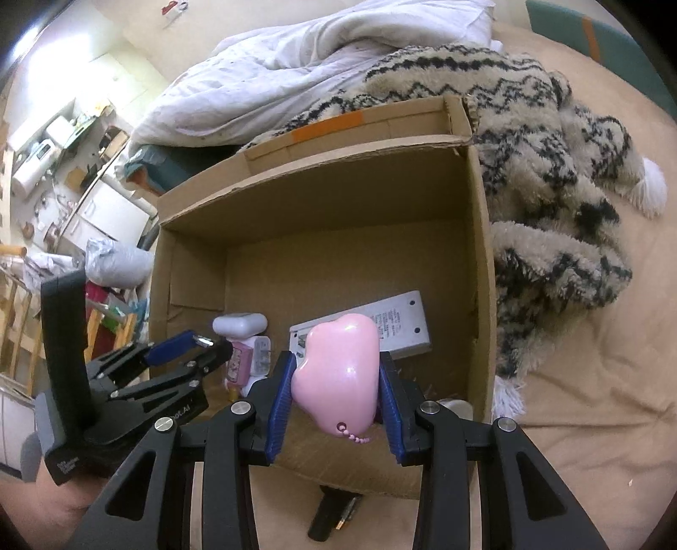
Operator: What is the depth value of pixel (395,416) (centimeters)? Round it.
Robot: 7 centimeters
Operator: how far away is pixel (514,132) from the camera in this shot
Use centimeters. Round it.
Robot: 18 centimeters
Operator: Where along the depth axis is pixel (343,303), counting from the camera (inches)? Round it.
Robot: 9 inches
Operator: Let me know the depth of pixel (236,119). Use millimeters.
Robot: 406 millimeters
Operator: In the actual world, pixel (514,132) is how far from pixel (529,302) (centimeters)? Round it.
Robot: 17 centimeters
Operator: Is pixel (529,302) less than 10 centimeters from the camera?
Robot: no
